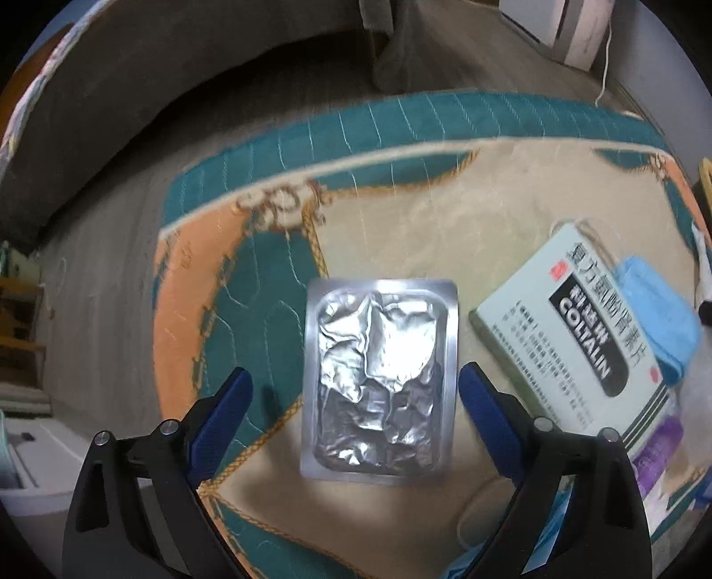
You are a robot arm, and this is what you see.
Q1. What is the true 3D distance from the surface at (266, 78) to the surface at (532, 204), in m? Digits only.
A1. 0.704

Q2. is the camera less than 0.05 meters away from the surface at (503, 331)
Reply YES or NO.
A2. NO

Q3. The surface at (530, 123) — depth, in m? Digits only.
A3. 0.112

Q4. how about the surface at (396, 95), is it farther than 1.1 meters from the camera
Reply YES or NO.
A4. NO

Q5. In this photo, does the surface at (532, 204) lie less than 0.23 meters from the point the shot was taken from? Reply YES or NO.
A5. YES

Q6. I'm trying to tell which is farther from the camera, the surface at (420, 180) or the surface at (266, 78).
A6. surface at (266, 78)

